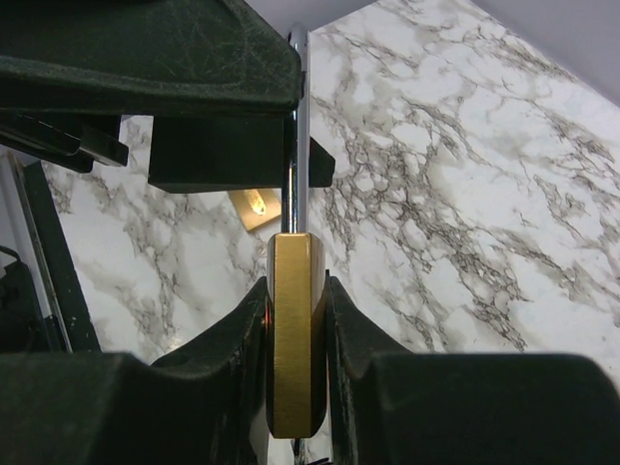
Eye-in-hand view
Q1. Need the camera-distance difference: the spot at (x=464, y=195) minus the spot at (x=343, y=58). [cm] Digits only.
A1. -12.8

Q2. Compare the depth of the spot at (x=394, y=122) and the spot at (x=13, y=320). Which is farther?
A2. spot at (x=394, y=122)

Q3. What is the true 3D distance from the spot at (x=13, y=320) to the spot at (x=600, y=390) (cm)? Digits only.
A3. 51.7

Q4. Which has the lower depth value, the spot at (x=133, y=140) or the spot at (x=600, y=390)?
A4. spot at (x=600, y=390)

